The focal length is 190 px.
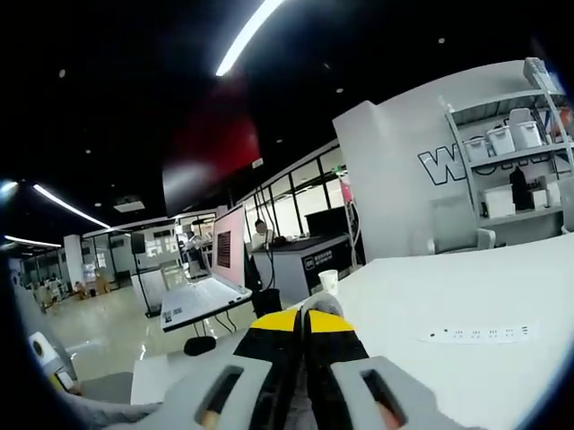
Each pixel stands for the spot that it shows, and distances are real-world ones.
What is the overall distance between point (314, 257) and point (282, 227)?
10.046 feet

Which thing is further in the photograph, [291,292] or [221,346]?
[291,292]

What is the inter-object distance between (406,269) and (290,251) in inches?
66.43

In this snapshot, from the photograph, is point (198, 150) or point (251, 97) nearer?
point (251, 97)

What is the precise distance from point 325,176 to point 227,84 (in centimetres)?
365.2

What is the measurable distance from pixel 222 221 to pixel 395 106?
2.763 m

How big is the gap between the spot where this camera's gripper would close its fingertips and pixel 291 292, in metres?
2.475

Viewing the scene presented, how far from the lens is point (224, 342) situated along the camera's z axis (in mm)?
427

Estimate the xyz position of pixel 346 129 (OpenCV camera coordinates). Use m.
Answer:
(0.730, -1.454, 2.577)

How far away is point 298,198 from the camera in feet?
15.241

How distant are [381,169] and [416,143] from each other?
2.118ft

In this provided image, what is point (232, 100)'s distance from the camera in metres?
0.400

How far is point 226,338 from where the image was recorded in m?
0.452

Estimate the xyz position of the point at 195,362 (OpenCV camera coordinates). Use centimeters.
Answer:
(-25.8, 34.4, 32.4)

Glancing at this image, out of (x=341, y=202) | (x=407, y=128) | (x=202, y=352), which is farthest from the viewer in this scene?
(x=341, y=202)

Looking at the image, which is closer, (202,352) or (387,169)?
(202,352)

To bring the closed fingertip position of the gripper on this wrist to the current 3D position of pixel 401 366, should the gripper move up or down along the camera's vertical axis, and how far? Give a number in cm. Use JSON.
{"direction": "down", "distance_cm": 19.3}

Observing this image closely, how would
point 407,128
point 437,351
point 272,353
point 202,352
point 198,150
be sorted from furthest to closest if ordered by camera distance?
1. point 407,128
2. point 198,150
3. point 202,352
4. point 437,351
5. point 272,353

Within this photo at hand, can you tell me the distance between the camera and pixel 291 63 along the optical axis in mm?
1567

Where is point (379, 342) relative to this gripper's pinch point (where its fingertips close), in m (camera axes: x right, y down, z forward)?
(0.161, 0.197, 0.191)

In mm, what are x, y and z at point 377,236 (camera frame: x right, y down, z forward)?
(1121, 169, 2554)

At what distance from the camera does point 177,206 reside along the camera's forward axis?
0.619m

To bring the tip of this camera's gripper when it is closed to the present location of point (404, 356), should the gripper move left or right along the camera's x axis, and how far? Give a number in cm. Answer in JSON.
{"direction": "right", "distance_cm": 18.3}

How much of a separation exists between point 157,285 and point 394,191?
4.232 metres

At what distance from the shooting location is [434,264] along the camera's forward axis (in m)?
0.637

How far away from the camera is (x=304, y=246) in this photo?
7.585ft

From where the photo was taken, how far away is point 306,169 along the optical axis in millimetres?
4305
